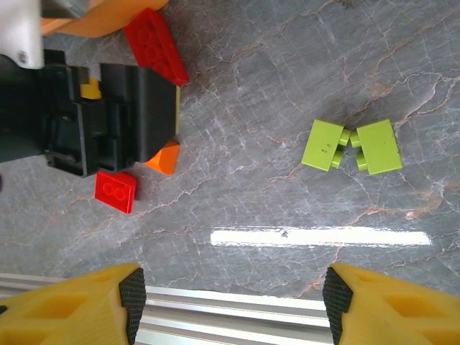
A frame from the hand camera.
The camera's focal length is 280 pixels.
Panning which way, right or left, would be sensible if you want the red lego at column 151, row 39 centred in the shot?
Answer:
Left
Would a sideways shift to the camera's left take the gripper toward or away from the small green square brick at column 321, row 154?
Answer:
Away from
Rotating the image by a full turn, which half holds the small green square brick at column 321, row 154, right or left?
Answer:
Right
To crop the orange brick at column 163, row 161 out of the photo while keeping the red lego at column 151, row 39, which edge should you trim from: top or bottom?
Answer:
Bottom
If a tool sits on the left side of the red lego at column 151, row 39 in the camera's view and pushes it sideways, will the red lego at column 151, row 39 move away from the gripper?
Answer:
No
